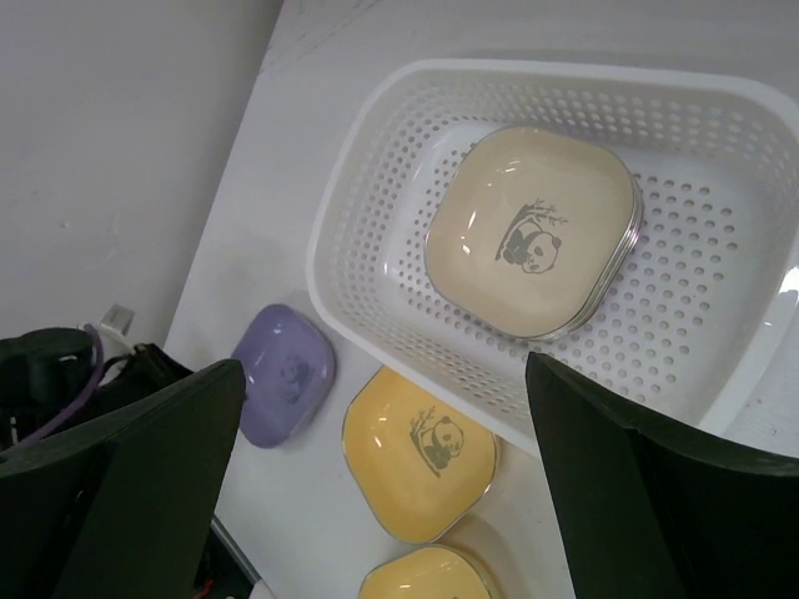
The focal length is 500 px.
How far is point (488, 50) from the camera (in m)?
0.470
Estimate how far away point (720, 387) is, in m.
0.254
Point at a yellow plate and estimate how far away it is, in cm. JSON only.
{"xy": [422, 462], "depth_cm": 44.6}
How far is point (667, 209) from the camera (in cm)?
34.7
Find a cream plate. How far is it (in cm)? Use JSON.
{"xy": [533, 230], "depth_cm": 38.9}
